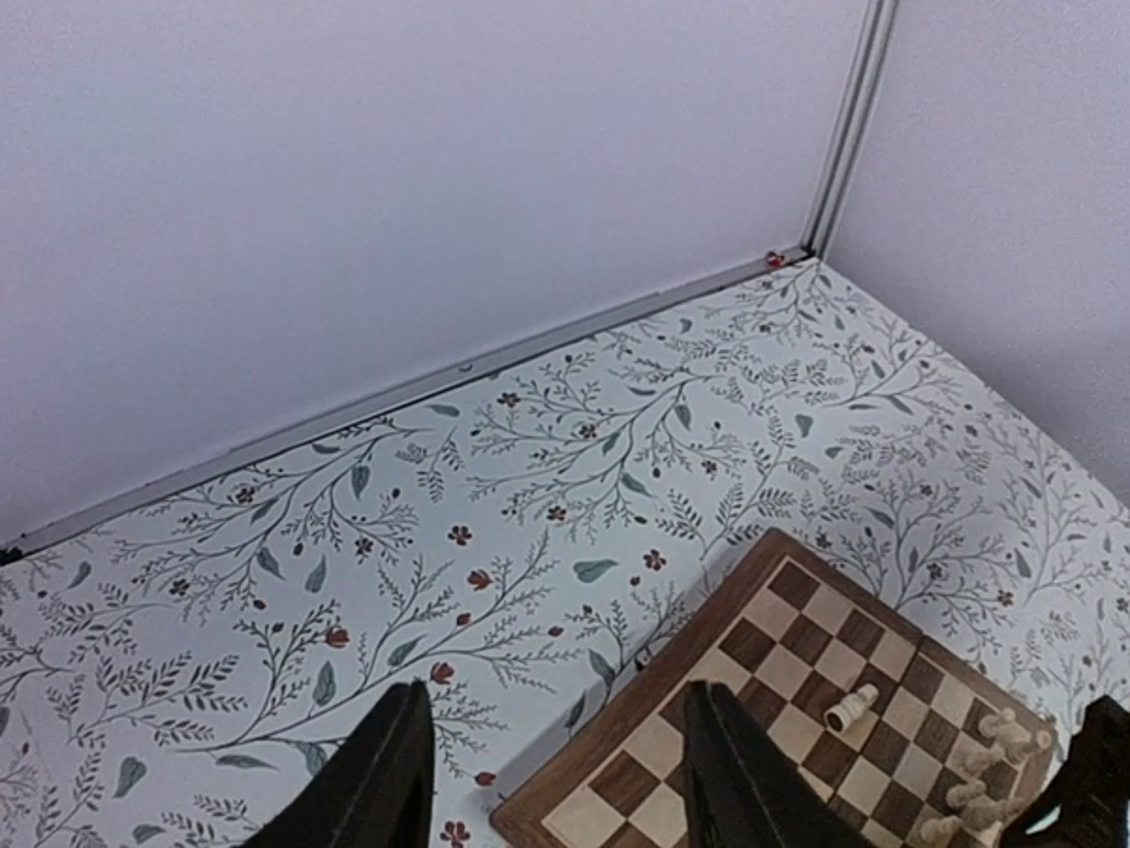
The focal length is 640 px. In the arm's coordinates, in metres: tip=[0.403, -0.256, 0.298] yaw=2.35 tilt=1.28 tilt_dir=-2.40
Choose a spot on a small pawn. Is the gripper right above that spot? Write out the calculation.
Small pawn: at (961, 796)
Where the gripper would land: below the picture
Offset right in the picture ~ 0.279 m
Offset up in the picture ~ 0.007 m
Picture right, in the arm's axes = (cos(yaw), sin(yaw)) = (cos(2.35), sin(2.35)) = (-0.703, 0.711)
Picture up, in the arm's axes = (-sin(yaw), cos(yaw)) = (-0.711, -0.703)
Move = offset right * picture right + offset up * picture up = 0.279 * (-0.703, 0.711) + 0.007 * (-0.711, -0.703) = (-0.201, 0.193) m
Goal = tip + move = (0.403, -0.256) + (-0.201, 0.193) = (0.202, -0.063) m
Distance to move = sqrt((-0.201)**2 + 0.193**2) = 0.279 m
Lined up (within 0.02 m)? 0.279 >= 0.02, so no
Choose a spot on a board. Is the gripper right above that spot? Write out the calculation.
Board: at (790, 632)
Where the gripper would land: below the picture
Offset right in the picture ~ 0.179 m
Offset up in the picture ~ 0.140 m
Picture right, in the arm's axes = (cos(yaw), sin(yaw)) = (cos(2.35), sin(2.35)) = (-0.703, 0.711)
Picture up, in the arm's axes = (-sin(yaw), cos(yaw)) = (-0.711, -0.703)
Move = offset right * picture right + offset up * picture up = 0.179 * (-0.703, 0.711) + 0.140 * (-0.711, -0.703) = (-0.225, 0.029) m
Goal = tip + move = (0.403, -0.256) + (-0.225, 0.029) = (0.178, -0.227) m
Distance to move = sqrt((-0.225)**2 + 0.029**2) = 0.227 m
Lined up (within 0.02 m)? 0.227 >= 0.02, so no
